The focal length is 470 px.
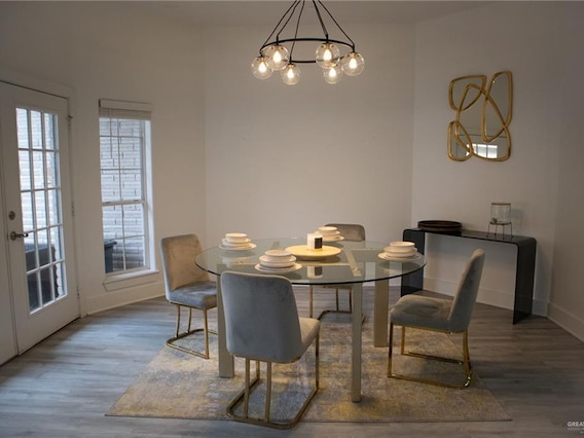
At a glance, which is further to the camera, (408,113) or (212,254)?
(408,113)

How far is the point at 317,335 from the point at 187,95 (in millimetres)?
3254

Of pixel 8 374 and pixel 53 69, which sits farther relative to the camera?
pixel 53 69

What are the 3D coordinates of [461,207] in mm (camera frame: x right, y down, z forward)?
(1708, -119, 4747)

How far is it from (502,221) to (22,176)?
4.00 m

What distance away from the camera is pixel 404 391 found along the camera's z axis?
9.45 feet

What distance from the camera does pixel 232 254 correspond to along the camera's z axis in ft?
10.7

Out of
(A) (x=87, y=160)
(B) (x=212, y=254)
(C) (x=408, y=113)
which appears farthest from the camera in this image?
(C) (x=408, y=113)

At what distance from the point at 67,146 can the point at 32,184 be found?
1.76 ft

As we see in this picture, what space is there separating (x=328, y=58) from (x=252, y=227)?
2.75 metres

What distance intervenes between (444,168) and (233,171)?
227 cm

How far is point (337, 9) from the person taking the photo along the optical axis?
453cm

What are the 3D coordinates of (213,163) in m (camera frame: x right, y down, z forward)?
(-0.88, -0.62, 5.29)

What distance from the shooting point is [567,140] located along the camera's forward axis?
392cm

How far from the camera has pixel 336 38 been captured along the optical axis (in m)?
5.01

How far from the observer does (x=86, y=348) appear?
11.7ft

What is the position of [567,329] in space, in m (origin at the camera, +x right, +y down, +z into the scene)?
(2.27, 0.91, 3.87)

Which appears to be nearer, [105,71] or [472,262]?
[472,262]

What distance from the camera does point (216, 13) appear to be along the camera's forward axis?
466 centimetres

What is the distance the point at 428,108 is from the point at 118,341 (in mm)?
3680

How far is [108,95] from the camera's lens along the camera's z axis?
4.36 meters

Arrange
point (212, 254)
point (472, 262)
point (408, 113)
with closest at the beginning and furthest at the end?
point (472, 262) < point (212, 254) < point (408, 113)

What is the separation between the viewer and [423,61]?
4884 mm
